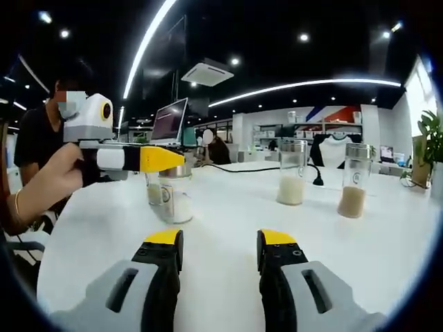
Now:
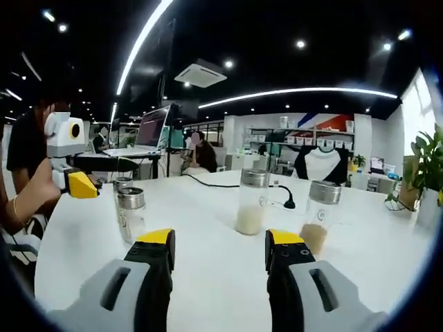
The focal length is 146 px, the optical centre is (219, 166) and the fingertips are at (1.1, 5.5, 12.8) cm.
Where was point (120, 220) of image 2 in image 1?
[160, 195]
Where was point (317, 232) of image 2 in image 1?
[357, 191]
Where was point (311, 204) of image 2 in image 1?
[346, 168]
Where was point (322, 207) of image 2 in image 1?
[357, 170]
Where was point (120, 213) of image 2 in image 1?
[162, 185]
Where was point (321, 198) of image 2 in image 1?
[356, 154]
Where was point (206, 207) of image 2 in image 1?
[241, 187]
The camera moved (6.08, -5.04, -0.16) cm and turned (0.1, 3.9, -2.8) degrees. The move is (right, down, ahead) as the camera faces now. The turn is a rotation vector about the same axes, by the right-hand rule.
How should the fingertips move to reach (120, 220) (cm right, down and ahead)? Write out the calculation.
In image 1: (160, 195)
Lens distortion: too large to triangulate
Depth by eye ≈ 17.9 cm
Right of the camera ≈ -15.6 cm
Down from the camera ≈ 8.5 cm
From the fingertips = (right, down, depth) − fingertips = (-15.6, 8.5, 17.9) − (1.1, 5.5, 12.8) = (-16.7, 3.0, 5.1) cm
Between the fingers? no
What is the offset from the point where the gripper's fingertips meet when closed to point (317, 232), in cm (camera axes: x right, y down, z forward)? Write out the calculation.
In image 1: (357, 191)
Lens distortion: too large to triangulate
Depth by eye ≈ 16.9 cm
Right of the camera ≈ 14.8 cm
Down from the camera ≈ 10.2 cm
From the fingertips = (right, down, depth) − fingertips = (14.8, 10.2, 16.9) − (1.1, 5.5, 12.8) = (13.7, 4.7, 4.1) cm
Between the fingers? no
